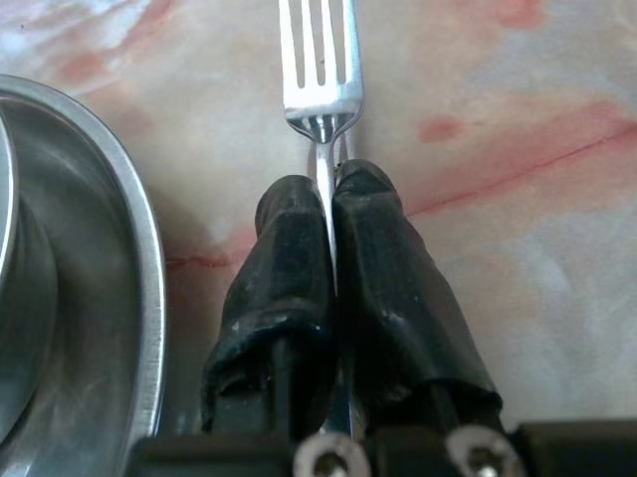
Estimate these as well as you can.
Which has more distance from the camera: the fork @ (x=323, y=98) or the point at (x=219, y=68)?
The point at (x=219, y=68)
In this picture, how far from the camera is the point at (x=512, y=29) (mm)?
138 millimetres
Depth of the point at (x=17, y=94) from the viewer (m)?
0.122 metres
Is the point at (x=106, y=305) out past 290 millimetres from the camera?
No
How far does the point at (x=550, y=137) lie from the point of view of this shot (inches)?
4.7 inches
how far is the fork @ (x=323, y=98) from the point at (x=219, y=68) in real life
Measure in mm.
60 millimetres
